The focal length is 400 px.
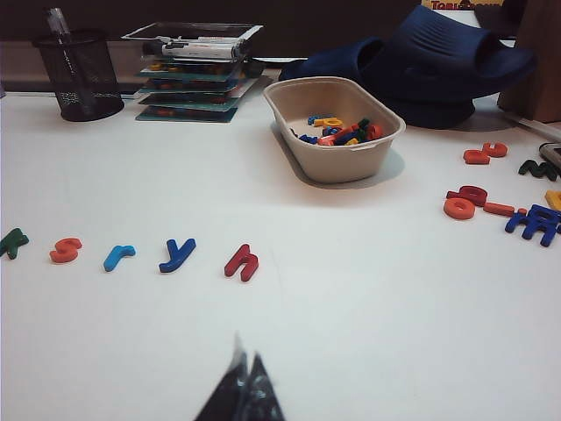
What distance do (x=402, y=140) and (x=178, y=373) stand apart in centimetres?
34.8

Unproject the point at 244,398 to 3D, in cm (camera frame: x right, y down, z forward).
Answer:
(-0.9, 4.3, 9.0)

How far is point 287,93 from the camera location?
1.615 ft

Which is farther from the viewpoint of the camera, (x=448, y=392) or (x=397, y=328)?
(x=397, y=328)

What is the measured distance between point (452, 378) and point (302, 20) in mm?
563

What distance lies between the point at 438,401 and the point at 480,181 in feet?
0.789

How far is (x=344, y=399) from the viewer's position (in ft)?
0.705

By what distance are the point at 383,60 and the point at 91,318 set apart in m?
0.401

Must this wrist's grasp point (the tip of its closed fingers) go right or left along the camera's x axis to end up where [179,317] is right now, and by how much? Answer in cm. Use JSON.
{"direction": "left", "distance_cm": 6.1}

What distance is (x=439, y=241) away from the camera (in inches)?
12.47

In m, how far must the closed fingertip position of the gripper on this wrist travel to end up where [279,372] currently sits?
0.145

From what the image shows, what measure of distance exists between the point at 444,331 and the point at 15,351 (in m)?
0.266

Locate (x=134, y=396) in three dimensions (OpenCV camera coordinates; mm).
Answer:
(-83, 103, 220)

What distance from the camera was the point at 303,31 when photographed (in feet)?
2.080

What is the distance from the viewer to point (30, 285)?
29.2cm

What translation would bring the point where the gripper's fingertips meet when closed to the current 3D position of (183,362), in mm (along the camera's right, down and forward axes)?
(-51, 53, 141)

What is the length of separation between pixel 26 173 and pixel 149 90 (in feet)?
0.633

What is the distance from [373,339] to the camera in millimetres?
245

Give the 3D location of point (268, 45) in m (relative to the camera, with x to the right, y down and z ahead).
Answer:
(-0.028, -0.269, 0.656)

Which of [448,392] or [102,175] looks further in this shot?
[102,175]

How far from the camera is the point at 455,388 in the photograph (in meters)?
0.218

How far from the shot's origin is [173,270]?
0.982 ft

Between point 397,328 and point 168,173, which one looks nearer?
point 397,328

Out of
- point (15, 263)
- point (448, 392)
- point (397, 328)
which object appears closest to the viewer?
point (448, 392)

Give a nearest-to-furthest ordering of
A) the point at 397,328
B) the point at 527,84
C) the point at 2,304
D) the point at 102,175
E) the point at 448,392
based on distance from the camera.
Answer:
the point at 448,392, the point at 397,328, the point at 2,304, the point at 102,175, the point at 527,84

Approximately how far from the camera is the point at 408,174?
399 millimetres

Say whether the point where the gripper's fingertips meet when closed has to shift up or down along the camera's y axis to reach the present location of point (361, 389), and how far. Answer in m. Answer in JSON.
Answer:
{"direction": "down", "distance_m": 0.061}
